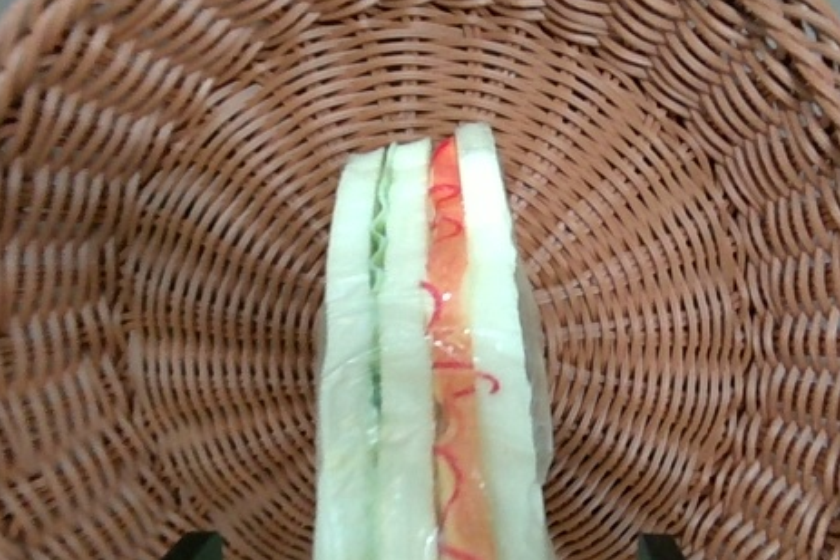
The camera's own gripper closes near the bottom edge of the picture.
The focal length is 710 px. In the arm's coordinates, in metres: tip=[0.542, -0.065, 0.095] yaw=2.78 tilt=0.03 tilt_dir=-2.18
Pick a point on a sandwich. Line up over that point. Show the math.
Sandwich: at (432, 455)
Spot straight below the gripper: (435, 544)
Error right in the image ≈ 0.001 m
Error up in the image ≈ 0.025 m
Image right, in the arm's axes = (cos(yaw), sin(yaw)) = (cos(2.78), sin(2.78)) = (-0.935, 0.354)
Image up, in the arm's axes = (-sin(yaw), cos(yaw)) = (-0.354, -0.935)
Move = error right × image right + error up × image up = 0.001 × (-0.935, 0.354) + 0.025 × (-0.354, -0.935) = (-0.010, -0.023) m
Goal = tip + move = (0.542, -0.065) + (-0.010, -0.023) = (0.532, -0.088) m
Length of the move = √((-0.010)² + (-0.023)²) = 0.025 m
Lined up before the move (within 0.02 m)? 0.025 ≥ 0.02, so no
